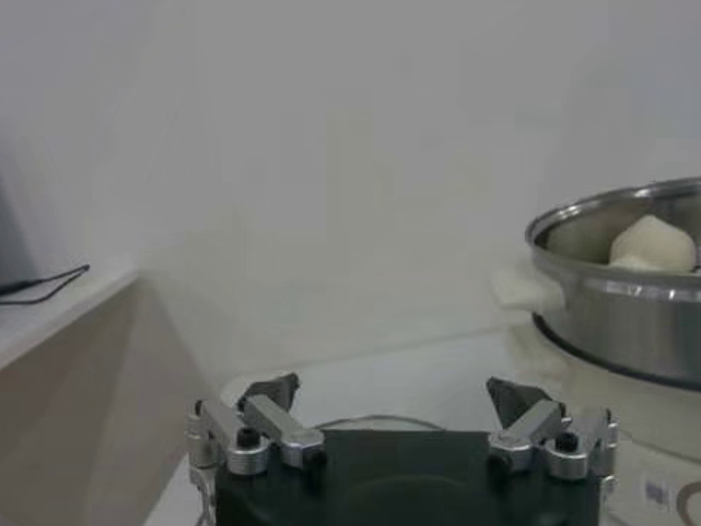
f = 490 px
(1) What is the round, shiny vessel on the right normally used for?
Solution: Cooking or steaming food
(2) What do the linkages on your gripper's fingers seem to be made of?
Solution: They seem to be made of silvery metal.
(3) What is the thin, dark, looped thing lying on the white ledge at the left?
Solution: It is a black cable.
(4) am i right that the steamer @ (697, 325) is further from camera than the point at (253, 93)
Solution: no
